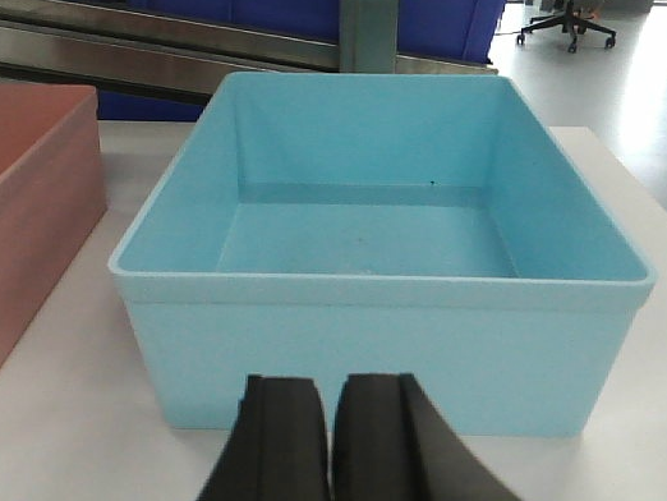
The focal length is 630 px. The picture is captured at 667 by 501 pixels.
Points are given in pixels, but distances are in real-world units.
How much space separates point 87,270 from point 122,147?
231mm

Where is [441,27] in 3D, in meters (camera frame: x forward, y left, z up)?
(0.756, -0.129, 0.267)

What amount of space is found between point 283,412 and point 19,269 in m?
0.340

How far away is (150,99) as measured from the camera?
0.745m

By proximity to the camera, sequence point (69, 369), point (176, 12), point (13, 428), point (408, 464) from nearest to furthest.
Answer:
1. point (408, 464)
2. point (13, 428)
3. point (69, 369)
4. point (176, 12)

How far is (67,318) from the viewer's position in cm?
41.7

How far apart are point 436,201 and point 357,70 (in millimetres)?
231

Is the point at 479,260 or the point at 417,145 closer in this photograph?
the point at 479,260

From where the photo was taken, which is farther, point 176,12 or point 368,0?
point 176,12

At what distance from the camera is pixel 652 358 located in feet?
1.256

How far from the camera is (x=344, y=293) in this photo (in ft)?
0.928

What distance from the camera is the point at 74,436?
13.08 inches

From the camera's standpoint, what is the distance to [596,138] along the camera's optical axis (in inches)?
26.66

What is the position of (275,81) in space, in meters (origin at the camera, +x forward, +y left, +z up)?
(0.538, 0.050, 0.144)

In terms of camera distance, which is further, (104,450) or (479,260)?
(479,260)

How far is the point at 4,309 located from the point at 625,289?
333mm

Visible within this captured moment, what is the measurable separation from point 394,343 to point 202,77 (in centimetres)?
52.9

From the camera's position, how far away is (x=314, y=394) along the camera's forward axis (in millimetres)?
104

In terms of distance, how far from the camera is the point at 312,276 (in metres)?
0.281

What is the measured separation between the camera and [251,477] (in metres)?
0.082

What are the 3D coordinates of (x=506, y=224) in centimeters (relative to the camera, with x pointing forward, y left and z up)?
(48.8, -13.4, 2.0)

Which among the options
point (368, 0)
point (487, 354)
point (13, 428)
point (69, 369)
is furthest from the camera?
point (368, 0)

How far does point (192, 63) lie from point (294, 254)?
349 millimetres
